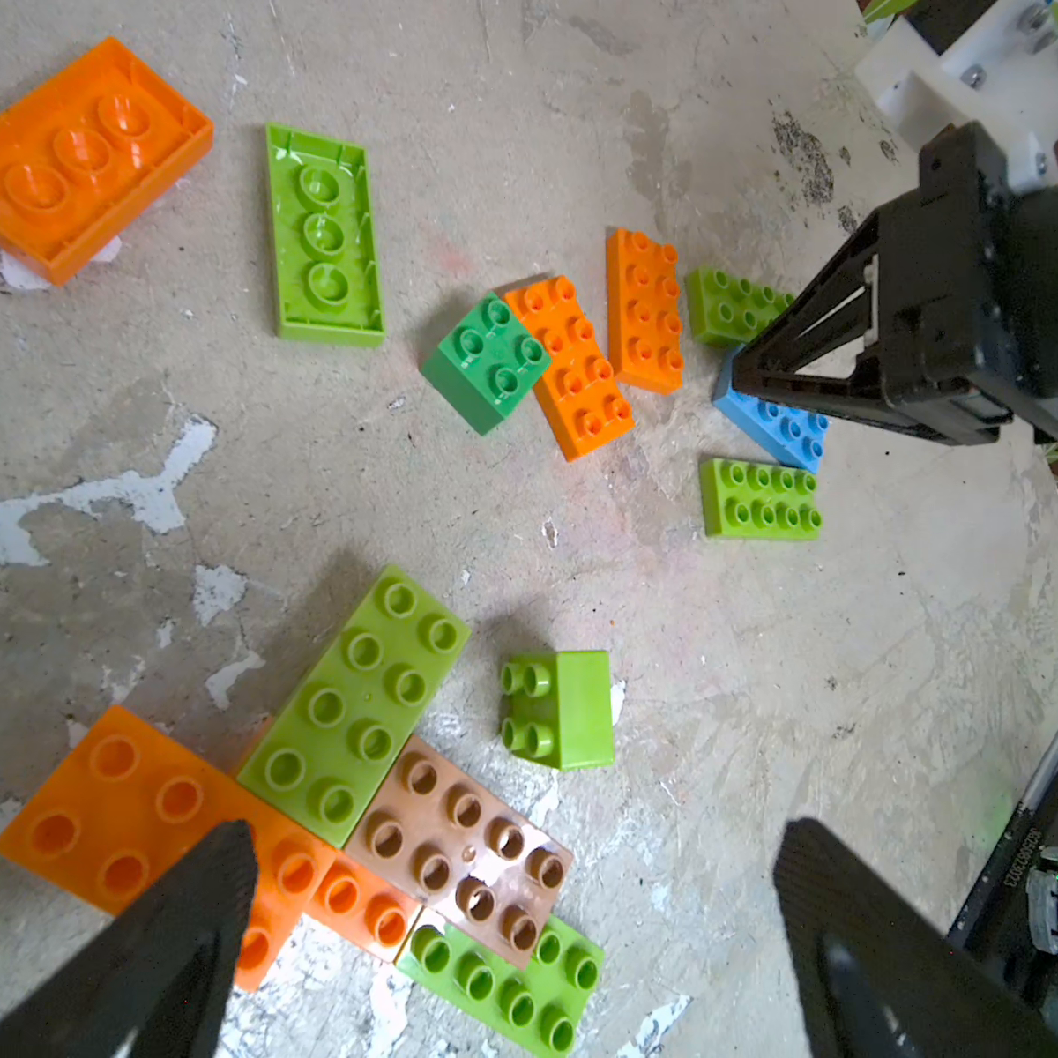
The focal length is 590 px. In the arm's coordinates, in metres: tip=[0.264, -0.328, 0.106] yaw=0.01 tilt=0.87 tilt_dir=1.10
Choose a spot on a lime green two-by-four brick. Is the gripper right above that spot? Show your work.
Lime green two-by-four brick: at (360, 705)
Where the gripper would land: (390, 791)
Error right in the picture ≈ -0.010 m
Error up in the picture ≈ 0.021 m
Picture right, in the arm's axes = (cos(yaw), sin(yaw)) = (cos(0.01), sin(0.01)) = (1.000, 0.010)
Picture up, in the arm's axes = (-sin(yaw), cos(yaw)) = (-0.010, 1.000)
Move = error right × picture right + error up × picture up = -0.010 × (1.000, 0.010) + 0.021 × (-0.010, 1.000) = (-0.010, 0.021) m
Target = tip + move = (0.264, -0.328) + (-0.010, 0.021) = (0.254, -0.307) m
Distance to move = √((-0.010)² + 0.021²) = 0.023 m
Lined up (within 0.02 m)? 0.023 ≥ 0.02, so no
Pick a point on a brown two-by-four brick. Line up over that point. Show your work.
Brown two-by-four brick: at (458, 848)
Where the gripper would land: (390, 791)
Error right in the picture ≈ 0.020 m
Error up in the picture ≈ -0.015 m
Picture right, in the arm's axes = (cos(yaw), sin(yaw)) = (cos(0.01), sin(0.01)) = (1.000, 0.010)
Picture up, in the arm's axes = (-sin(yaw), cos(yaw)) = (-0.010, 1.000)
Move = error right × picture right + error up × picture up = 0.020 × (1.000, 0.010) + (-0.015) × (-0.010, 1.000) = (0.020, -0.015) m
Target = tip + move = (0.264, -0.328) + (0.020, -0.015) = (0.284, -0.343) m
Distance to move = √(0.020² + (-0.015)²) = 0.025 m
Lined up before the move (within 0.02 m)? 0.025 ≥ 0.02, so no
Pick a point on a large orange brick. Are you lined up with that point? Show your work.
Large orange brick: at (127, 808)
Where the gripper would land: (390, 791)
Error right in the picture ≈ -0.060 m
Error up in the picture ≈ 0.001 m
Picture right, in the arm's axes = (cos(yaw), sin(yaw)) = (cos(0.01), sin(0.01)) = (1.000, 0.010)
Picture up, in the arm's axes = (-sin(yaw), cos(yaw)) = (-0.010, 1.000)
Move = error right × picture right + error up × picture up = -0.060 × (1.000, 0.010) + 0.001 × (-0.010, 1.000) = (-0.060, 0.000) m
Target = tip + move = (0.264, -0.328) + (-0.060, 0.000) = (0.204, -0.328) m
Distance to move = √((-0.060)² + 0.000²) = 0.060 m
Lined up (within 0.02 m)? 0.060 ≥ 0.02, so no
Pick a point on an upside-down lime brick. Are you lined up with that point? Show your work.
Upside-down lime brick: at (323, 234)
Where the gripper would land: (390, 791)
Error right in the picture ≈ -0.029 m
Error up in the picture ≈ 0.158 m
Picture right, in the arm's axes = (cos(yaw), sin(yaw)) = (cos(0.01), sin(0.01)) = (1.000, 0.010)
Picture up, in the arm's axes = (-sin(yaw), cos(yaw)) = (-0.010, 1.000)
Move = error right × picture right + error up × picture up = -0.029 × (1.000, 0.010) + 0.158 × (-0.010, 1.000) = (-0.031, 0.158) m
Target = tip + move = (0.264, -0.328) + (-0.031, 0.158) = (0.233, -0.170) m
Distance to move = √((-0.031)² + 0.158²) = 0.161 m
Lined up (within 0.02 m)? 0.161 ≥ 0.02, so no
